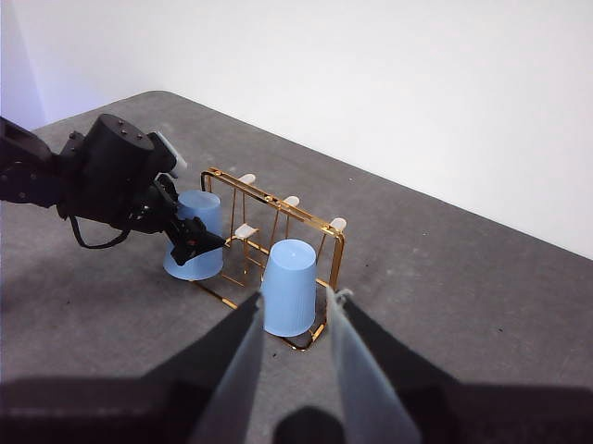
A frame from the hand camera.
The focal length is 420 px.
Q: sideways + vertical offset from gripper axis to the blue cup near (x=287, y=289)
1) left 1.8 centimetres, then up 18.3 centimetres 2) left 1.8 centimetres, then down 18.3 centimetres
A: 2
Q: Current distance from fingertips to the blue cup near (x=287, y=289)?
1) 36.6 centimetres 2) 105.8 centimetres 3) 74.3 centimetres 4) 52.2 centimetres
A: 1
